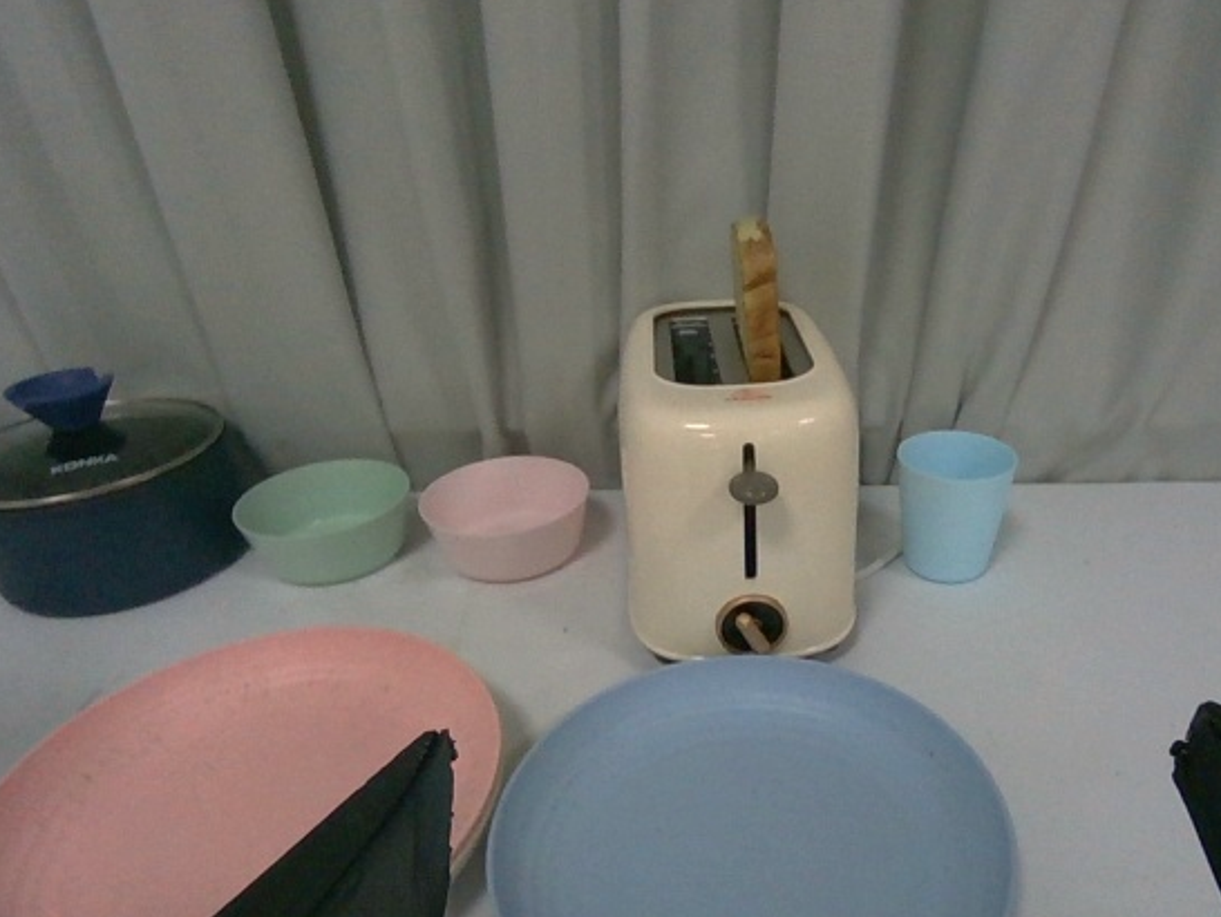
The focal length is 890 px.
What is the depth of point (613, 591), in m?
0.592
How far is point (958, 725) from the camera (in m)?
0.476
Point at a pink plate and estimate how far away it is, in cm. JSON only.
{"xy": [218, 797], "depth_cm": 43.3}
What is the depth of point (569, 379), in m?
0.643
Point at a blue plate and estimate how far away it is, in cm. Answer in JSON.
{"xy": [754, 848], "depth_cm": 39.9}
